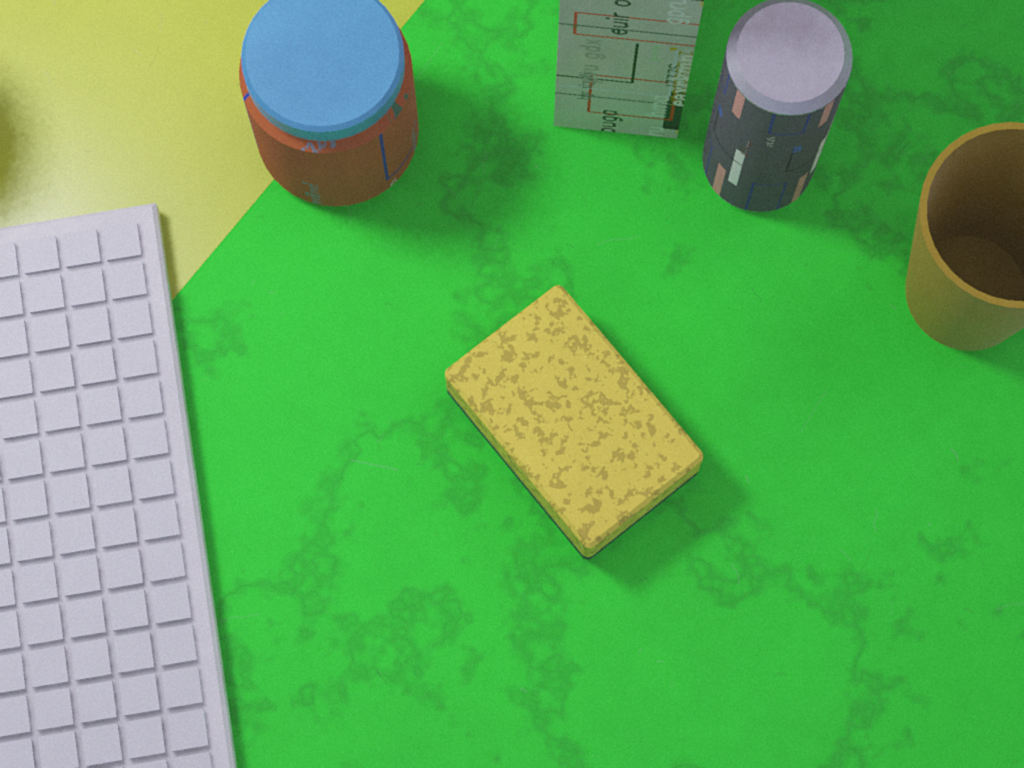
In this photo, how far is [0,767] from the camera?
3.324 feet

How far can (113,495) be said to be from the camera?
3.424ft

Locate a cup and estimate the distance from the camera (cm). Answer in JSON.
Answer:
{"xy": [971, 241], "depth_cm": 108.8}

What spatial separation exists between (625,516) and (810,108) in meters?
0.197

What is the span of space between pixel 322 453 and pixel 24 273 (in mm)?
161

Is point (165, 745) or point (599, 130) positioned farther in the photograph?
point (599, 130)

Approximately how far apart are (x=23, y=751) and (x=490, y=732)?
0.672ft

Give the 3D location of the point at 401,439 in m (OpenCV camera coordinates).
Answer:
(-0.051, 0.025, 1.068)

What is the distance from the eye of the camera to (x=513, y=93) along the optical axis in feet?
3.645

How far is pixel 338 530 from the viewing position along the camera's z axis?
1057 mm

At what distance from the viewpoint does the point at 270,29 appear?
101.4 cm

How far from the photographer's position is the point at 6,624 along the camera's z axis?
102.9 centimetres

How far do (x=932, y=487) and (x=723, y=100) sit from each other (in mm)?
206

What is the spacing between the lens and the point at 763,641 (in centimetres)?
104.5

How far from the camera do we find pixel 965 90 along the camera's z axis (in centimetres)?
111.2

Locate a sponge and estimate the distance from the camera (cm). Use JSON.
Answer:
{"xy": [573, 422], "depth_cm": 103.7}

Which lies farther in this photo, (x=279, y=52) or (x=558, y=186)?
(x=558, y=186)

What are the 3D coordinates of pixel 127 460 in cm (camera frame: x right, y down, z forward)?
(-17.4, 3.5, 105.1)

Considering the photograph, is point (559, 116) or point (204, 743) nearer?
point (204, 743)
